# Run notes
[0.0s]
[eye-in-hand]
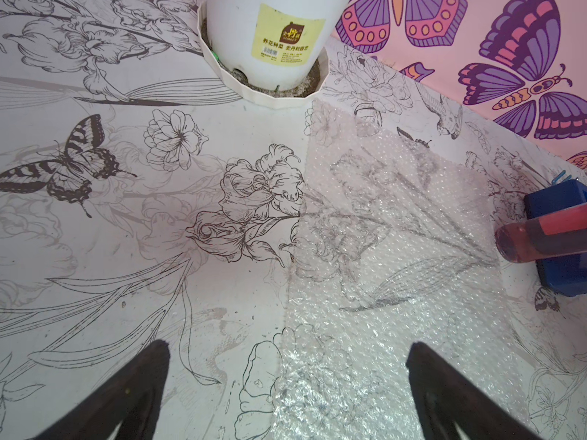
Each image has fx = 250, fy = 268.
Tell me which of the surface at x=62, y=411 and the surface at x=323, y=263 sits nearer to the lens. the surface at x=62, y=411
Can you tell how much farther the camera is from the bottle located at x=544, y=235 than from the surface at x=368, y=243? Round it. 2 inches
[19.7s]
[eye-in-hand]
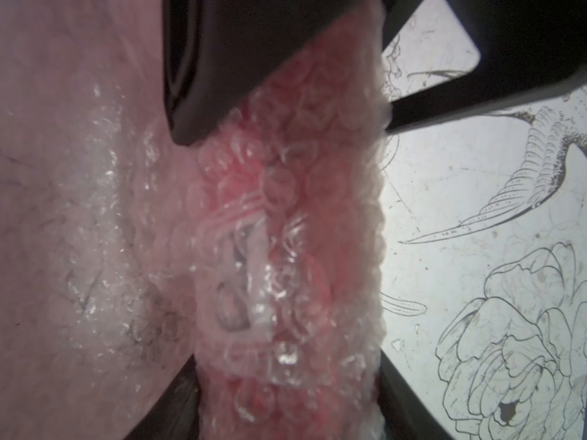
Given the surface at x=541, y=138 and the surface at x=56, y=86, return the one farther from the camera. the surface at x=541, y=138
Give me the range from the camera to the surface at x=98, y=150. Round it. 4 inches
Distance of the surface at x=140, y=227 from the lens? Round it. 4 inches
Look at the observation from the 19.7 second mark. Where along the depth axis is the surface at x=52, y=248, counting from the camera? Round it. 4 inches
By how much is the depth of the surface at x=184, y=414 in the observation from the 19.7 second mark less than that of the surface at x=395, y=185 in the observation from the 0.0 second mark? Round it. 10 inches
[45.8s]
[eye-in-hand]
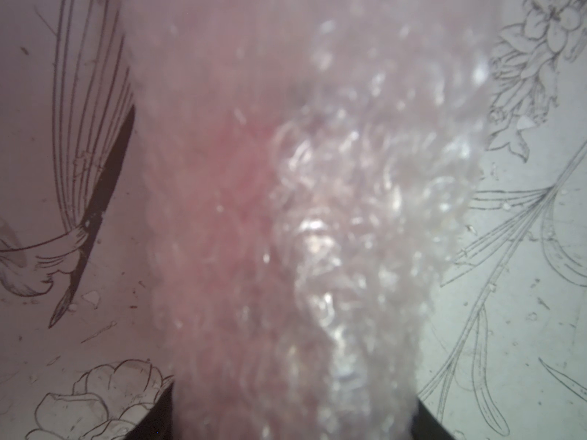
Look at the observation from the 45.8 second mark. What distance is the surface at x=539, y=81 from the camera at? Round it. 4 inches
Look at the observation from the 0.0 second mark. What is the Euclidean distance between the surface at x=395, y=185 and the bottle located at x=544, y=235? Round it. 8 inches
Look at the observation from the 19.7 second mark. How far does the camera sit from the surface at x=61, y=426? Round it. 4 inches
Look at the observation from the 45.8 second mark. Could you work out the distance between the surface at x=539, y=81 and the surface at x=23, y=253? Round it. 9 inches
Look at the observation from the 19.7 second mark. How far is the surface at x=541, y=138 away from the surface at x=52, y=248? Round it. 10 inches
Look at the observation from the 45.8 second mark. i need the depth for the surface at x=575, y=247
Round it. 4 inches
